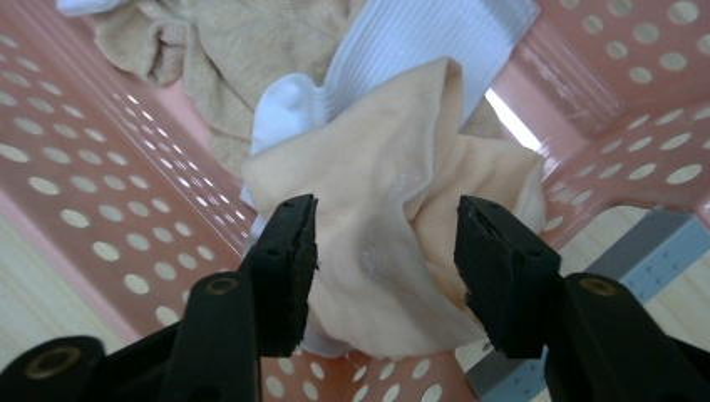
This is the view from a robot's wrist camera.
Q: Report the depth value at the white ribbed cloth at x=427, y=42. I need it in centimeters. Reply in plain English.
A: In camera coordinates, the white ribbed cloth at x=427, y=42 has a depth of 16.8 cm.
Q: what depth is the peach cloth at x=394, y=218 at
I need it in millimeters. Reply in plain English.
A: Relative to the camera, the peach cloth at x=394, y=218 sits at a depth of 131 mm.
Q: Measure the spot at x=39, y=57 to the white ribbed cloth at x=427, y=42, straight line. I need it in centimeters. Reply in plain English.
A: Taking depth into account, the spot at x=39, y=57 and the white ribbed cloth at x=427, y=42 are 18.9 cm apart.
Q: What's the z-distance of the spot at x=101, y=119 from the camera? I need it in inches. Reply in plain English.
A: The distance from the camera to the spot at x=101, y=119 is 7.1 in.
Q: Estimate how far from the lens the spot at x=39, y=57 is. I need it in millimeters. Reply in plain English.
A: The distance from the camera to the spot at x=39, y=57 is 178 mm.
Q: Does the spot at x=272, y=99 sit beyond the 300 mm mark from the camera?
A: nope
